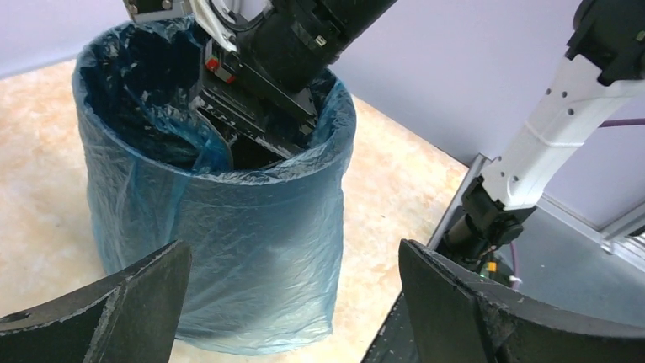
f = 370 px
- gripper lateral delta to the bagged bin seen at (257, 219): 0.026 meters left.
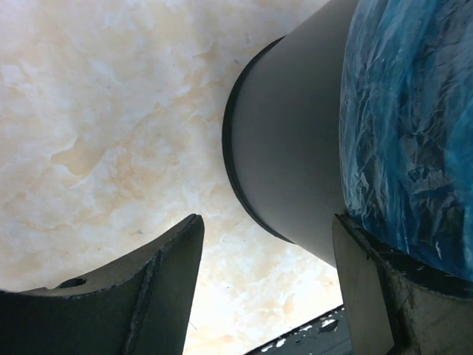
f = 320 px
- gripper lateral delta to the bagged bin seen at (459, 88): 0.055 meters right.
